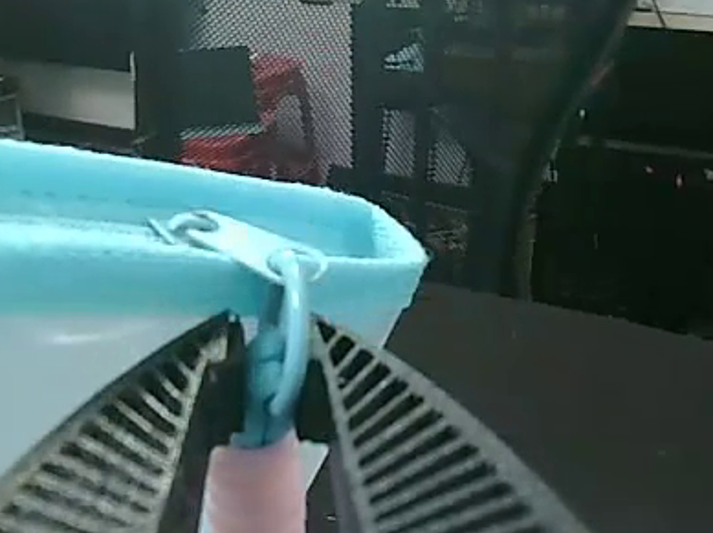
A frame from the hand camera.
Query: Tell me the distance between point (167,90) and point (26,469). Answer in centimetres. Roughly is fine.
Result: 63 centimetres
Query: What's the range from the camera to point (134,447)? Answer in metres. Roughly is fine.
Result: 0.10 metres
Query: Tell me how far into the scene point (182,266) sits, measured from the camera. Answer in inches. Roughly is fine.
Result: 5 inches
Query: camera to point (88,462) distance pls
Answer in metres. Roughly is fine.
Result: 0.09 metres
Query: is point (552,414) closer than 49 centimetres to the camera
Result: yep
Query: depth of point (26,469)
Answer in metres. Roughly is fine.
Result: 0.09 metres
